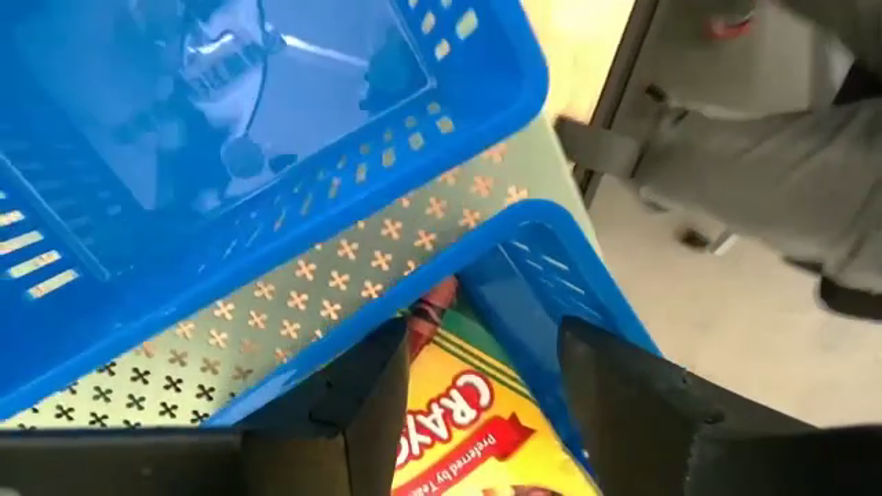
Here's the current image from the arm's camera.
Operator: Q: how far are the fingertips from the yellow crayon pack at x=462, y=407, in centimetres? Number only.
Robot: 2.6
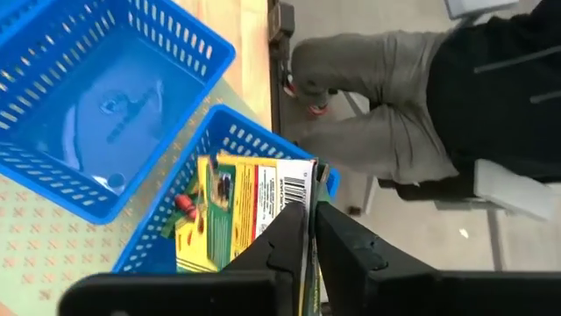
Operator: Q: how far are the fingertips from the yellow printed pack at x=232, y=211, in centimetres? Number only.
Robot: 4.9
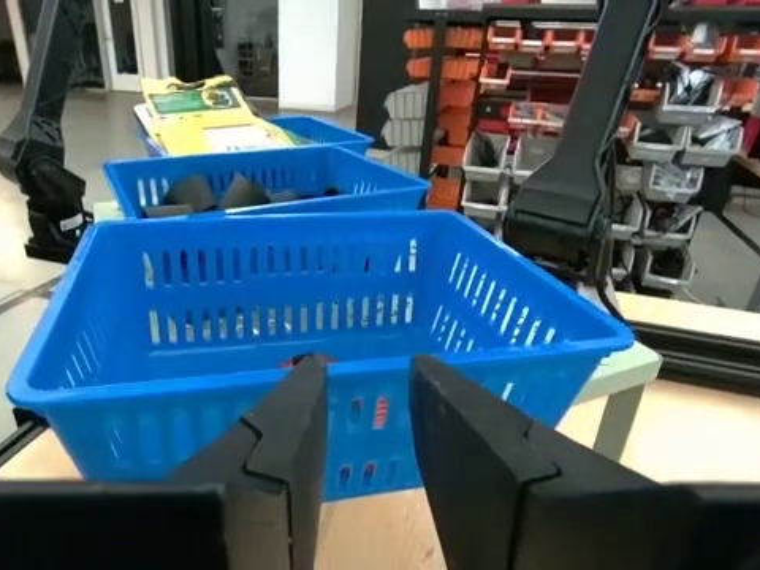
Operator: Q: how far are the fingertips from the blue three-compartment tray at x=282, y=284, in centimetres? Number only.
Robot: 11.7
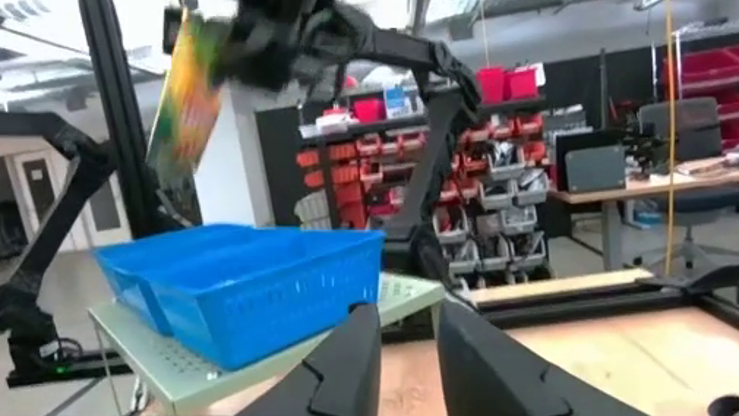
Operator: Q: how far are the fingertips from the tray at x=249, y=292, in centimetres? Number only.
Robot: 18.2
